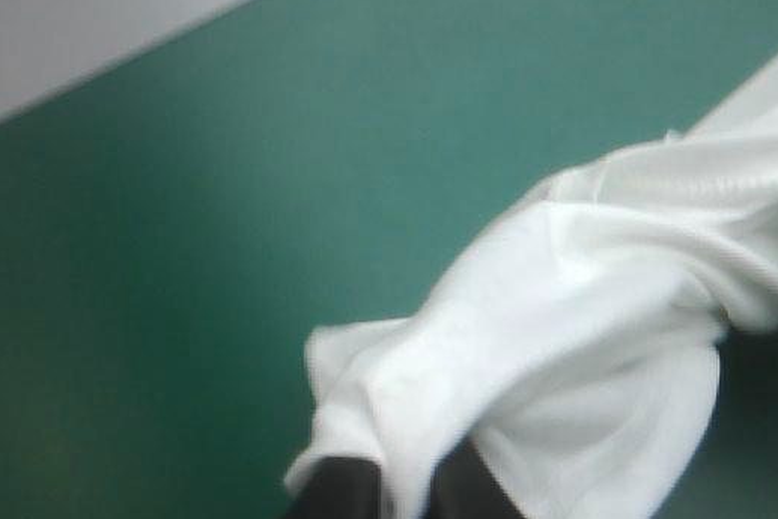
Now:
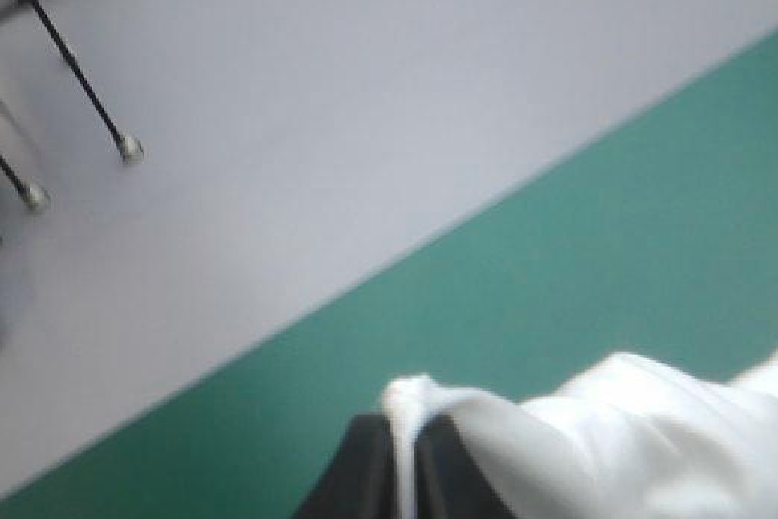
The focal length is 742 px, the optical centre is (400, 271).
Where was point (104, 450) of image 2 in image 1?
out of view
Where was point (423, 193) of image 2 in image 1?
out of view
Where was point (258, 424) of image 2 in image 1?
[170, 155]
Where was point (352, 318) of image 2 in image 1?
[292, 35]
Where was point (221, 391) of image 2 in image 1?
[126, 111]
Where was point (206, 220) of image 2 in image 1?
out of view
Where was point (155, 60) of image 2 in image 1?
out of view
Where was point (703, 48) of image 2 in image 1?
out of view
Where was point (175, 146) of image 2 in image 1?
out of view
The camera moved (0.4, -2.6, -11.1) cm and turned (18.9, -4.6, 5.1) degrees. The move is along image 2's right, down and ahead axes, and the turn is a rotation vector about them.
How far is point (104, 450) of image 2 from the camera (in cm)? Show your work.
In image 1: out of view, so can't triangulate
Depth by eye ≈ 73.0 cm
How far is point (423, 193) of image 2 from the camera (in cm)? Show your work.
In image 1: out of view, so can't triangulate
Depth by eye ≈ 215.8 cm
